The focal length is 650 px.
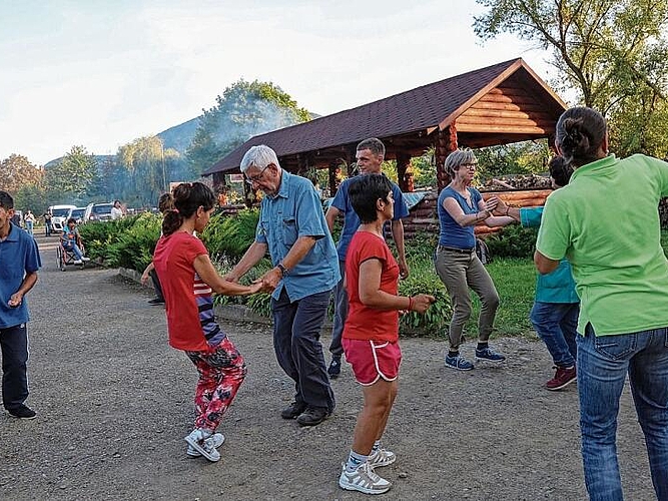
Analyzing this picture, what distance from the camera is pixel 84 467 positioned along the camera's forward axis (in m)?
4.16

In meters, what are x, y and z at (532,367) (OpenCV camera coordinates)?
(1.73, 1.02, 5.69)

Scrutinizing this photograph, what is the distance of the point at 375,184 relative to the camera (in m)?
3.50

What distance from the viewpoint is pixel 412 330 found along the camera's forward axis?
7088mm

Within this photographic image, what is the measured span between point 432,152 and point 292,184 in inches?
646

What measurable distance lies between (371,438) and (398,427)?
1009 millimetres

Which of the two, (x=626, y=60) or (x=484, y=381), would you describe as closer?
(x=484, y=381)

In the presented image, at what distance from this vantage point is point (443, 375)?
5.56m

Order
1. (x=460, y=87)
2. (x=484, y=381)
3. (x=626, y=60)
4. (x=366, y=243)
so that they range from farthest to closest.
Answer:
(x=626, y=60) → (x=460, y=87) → (x=484, y=381) → (x=366, y=243)

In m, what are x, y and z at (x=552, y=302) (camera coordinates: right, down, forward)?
(1.64, 0.39, 4.89)

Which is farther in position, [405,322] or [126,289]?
[126,289]

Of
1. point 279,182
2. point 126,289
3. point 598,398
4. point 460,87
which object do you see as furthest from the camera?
point 460,87

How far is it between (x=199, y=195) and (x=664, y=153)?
21.4 m

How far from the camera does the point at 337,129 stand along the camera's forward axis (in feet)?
67.1

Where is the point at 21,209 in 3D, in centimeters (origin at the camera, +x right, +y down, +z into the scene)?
(-3644, -473, 7664)

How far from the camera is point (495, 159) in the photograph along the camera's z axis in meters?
24.9

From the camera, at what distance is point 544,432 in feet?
13.7

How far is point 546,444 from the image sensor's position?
3.97 meters

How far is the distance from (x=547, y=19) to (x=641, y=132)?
707 centimetres

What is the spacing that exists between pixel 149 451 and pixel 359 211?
87.1 inches

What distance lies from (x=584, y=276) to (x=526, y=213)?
1.26 metres

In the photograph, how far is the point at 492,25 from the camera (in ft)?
88.0

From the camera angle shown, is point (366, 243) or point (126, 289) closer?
point (366, 243)
